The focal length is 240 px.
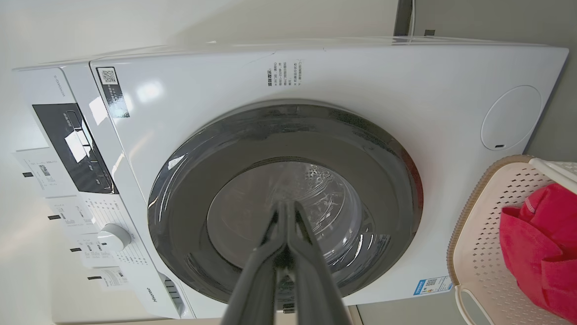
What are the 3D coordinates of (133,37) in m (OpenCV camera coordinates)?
(-0.388, -0.312, 0.584)

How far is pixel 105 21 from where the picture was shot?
56.2 cm

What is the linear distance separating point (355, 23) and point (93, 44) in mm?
666

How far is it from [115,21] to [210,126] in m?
0.513

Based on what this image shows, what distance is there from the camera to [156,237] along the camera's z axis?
1.317ft

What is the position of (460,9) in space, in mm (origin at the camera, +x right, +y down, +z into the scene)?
(376, -335, 518)

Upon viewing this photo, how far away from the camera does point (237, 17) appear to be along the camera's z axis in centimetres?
58.4

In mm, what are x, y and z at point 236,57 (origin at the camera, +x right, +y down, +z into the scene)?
(-67, -134, 308)

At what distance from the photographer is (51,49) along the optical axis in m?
0.578

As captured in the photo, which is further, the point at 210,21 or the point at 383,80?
the point at 210,21

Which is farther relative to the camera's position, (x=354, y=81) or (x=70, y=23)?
(x=70, y=23)

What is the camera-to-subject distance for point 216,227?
0.461 meters

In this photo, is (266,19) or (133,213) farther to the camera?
(266,19)

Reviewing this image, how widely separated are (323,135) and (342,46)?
0.118 metres

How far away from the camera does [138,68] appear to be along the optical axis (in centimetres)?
29.9

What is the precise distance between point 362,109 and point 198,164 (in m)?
0.249

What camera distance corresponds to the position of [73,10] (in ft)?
1.786

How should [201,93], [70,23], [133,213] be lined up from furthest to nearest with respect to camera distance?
[70,23], [133,213], [201,93]

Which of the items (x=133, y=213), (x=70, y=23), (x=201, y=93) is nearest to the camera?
(x=201, y=93)

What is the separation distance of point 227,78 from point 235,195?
0.220 m

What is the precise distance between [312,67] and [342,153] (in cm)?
12.5

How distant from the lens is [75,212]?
17.49 inches

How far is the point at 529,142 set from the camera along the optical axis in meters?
0.412
